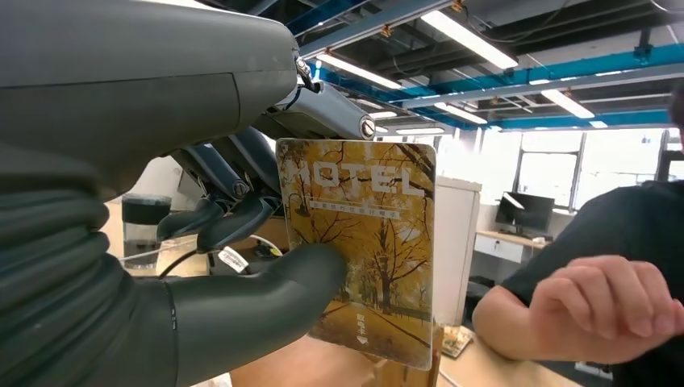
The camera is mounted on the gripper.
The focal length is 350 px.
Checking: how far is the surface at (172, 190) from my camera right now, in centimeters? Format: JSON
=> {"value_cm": 159.9}
